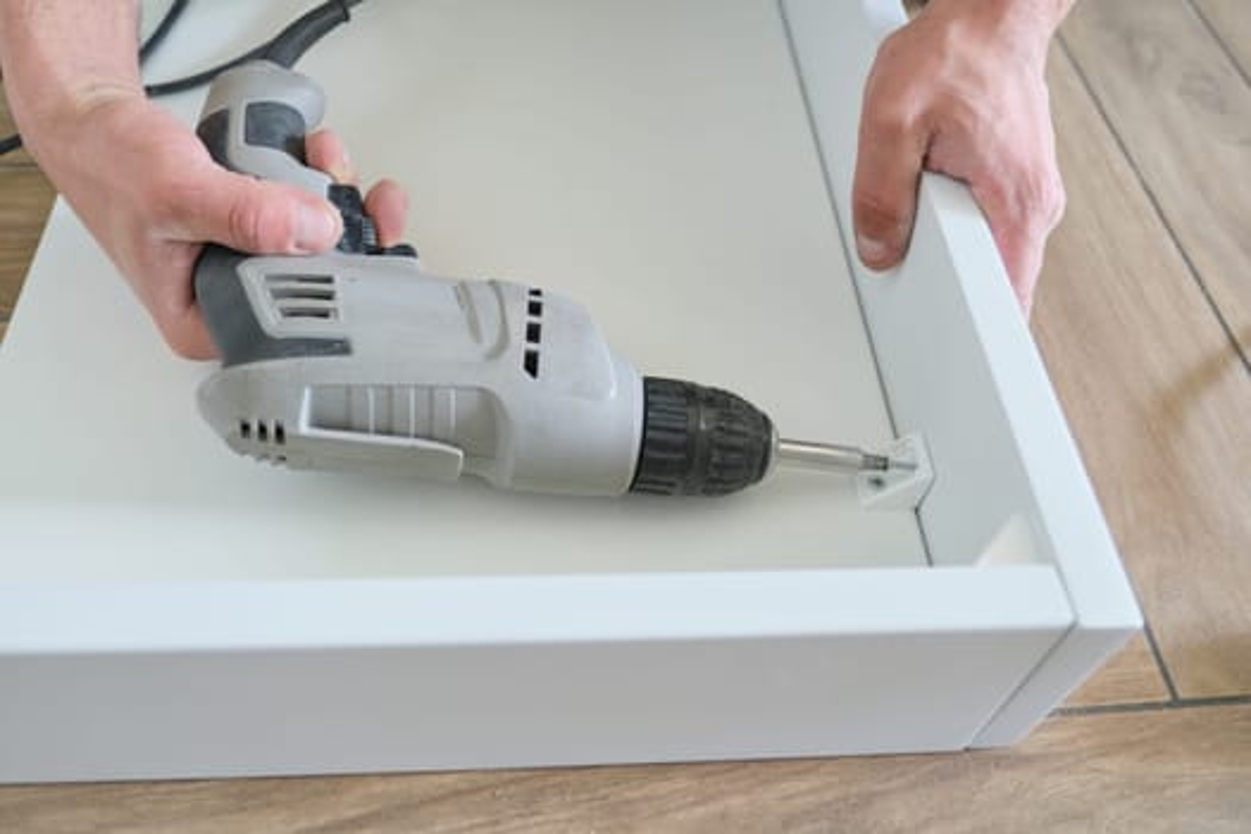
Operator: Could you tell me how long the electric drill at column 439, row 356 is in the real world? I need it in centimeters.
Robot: 27.3 centimeters.
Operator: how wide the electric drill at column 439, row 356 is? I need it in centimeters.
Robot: 7.9 centimeters.
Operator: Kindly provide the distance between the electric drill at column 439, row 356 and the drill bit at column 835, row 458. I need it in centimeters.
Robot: 17.0 centimeters.
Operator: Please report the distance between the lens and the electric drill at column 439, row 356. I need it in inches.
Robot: 26.3 inches.
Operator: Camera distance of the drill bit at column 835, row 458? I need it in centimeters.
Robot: 72.3 centimeters.
